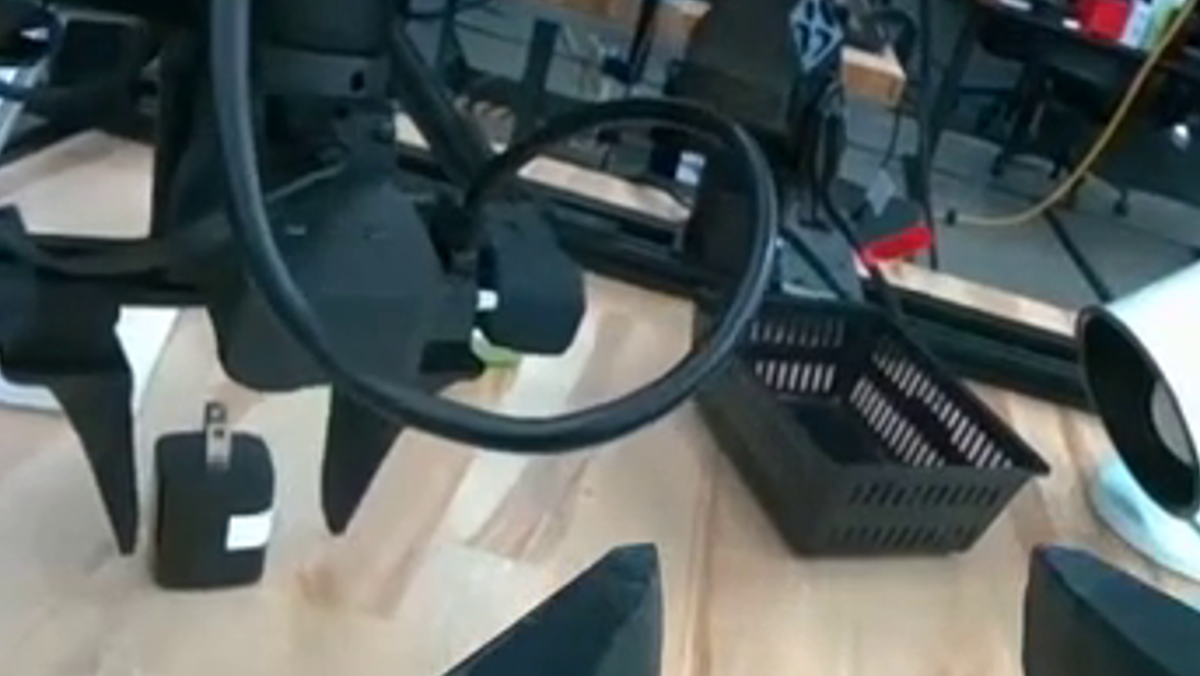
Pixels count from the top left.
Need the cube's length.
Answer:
5.6 cm
